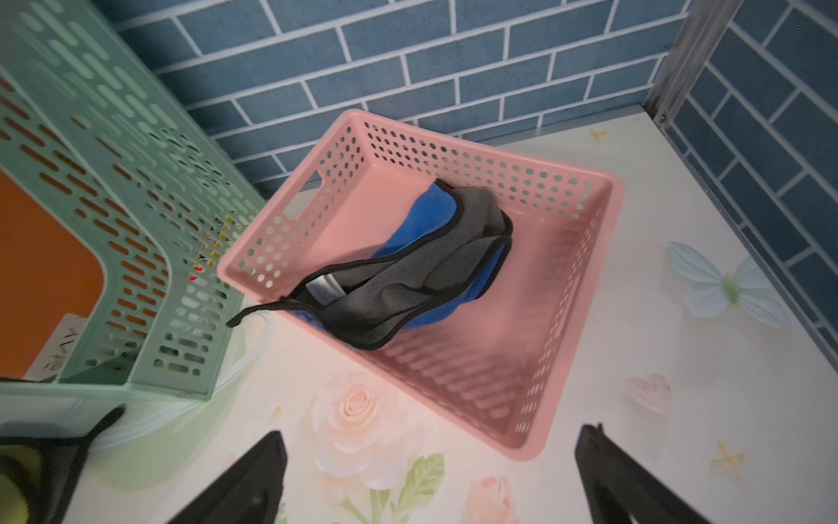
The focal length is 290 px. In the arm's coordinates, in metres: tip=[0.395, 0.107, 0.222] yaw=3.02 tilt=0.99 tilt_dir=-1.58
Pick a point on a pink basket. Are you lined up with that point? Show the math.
Pink basket: at (616, 190)
Where the gripper would land if it went straight down: (462, 447)
Offset right in the image: about 0.162 m
Offset up in the image: about 0.198 m
Image right, in the arm's axes = (cos(yaw), sin(yaw)) = (cos(3.02), sin(3.02)) = (-0.993, 0.121)
Image up, in the arm's axes = (-sin(yaw), cos(yaw)) = (-0.121, -0.993)
Move = offset right * image right + offset up * image up = 0.162 * (-0.993, 0.121) + 0.198 * (-0.121, -0.993) = (-0.185, -0.177) m
Target = tip + move = (0.395, 0.107) + (-0.185, -0.177) = (0.210, -0.070) m
Distance to move = sqrt((-0.185)^2 + (-0.177)^2) = 0.256 m
Lined up (within 0.02 m)? 0.256 >= 0.02, so no
